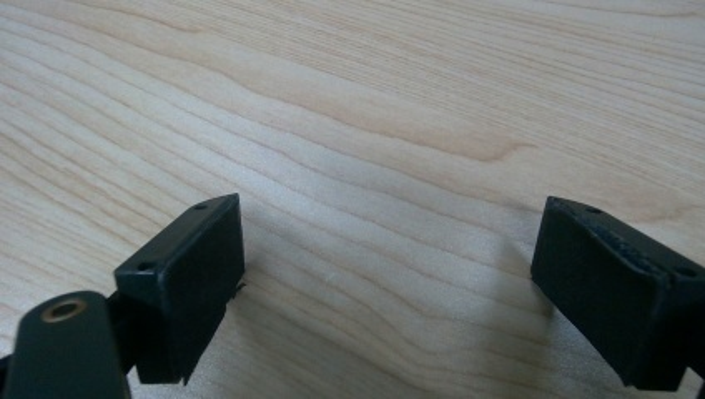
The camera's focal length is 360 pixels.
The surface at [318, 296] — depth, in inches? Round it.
4 inches
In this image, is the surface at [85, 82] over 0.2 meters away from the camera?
Nope
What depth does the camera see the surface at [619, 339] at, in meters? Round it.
0.07 meters
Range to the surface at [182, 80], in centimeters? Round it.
14 centimeters
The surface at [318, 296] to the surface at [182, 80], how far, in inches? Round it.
4 inches
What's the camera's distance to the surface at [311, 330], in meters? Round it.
0.10 meters
